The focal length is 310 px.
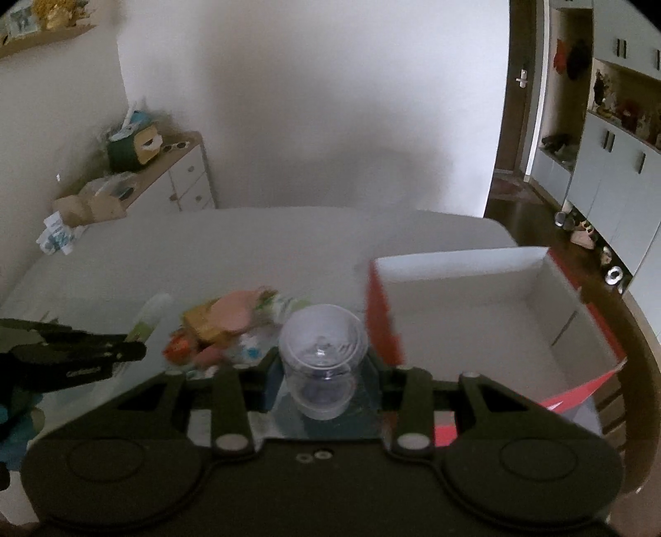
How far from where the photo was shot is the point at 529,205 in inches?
85.42

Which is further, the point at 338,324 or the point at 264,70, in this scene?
the point at 264,70

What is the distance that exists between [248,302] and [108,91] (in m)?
1.224

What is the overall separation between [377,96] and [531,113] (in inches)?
87.86

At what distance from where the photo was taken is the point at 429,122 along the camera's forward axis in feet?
3.496

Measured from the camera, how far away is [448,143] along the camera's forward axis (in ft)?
3.653

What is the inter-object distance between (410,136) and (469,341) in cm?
101.0

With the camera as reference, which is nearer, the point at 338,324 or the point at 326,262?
the point at 338,324

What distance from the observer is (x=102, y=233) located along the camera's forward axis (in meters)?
0.673

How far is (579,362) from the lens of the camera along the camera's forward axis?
28.8 centimetres

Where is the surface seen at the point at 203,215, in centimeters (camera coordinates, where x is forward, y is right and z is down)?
(68.1, -28.4, -16.3)

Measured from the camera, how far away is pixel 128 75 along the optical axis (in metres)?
0.924

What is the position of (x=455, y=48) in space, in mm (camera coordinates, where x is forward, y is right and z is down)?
(830, 501, -889)

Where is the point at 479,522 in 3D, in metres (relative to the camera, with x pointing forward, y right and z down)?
(0.033, 0.025, 0.038)

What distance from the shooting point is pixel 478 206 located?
130.0cm

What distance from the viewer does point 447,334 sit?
396mm

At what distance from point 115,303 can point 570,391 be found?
2.233 feet

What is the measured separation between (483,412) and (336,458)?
0.040 metres

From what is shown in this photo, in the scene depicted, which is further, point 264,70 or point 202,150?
point 202,150

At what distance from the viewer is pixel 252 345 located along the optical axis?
0.390 meters

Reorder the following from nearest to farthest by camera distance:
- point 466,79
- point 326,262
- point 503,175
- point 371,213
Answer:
point 326,262 → point 371,213 → point 466,79 → point 503,175

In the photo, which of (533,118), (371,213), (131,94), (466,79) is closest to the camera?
(371,213)

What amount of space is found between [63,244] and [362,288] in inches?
30.77
